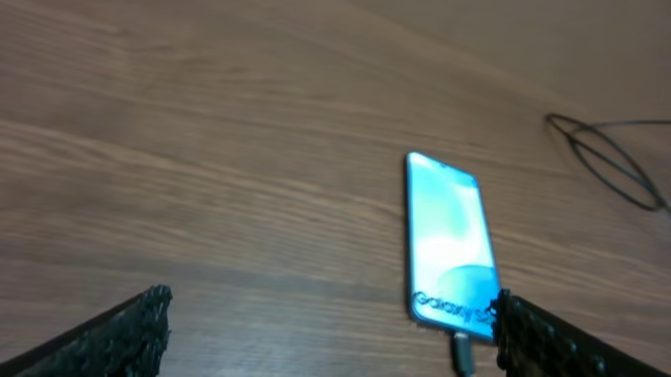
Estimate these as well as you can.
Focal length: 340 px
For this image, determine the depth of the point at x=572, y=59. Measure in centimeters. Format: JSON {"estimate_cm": 60.0}
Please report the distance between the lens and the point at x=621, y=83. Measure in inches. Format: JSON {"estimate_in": 25.4}
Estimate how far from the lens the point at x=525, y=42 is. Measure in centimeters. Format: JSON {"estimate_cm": 57.1}
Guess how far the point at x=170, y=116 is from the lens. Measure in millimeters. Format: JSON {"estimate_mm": 238}
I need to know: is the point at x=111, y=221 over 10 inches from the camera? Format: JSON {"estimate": false}
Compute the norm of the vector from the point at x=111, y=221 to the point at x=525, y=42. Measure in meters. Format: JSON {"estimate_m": 0.646}
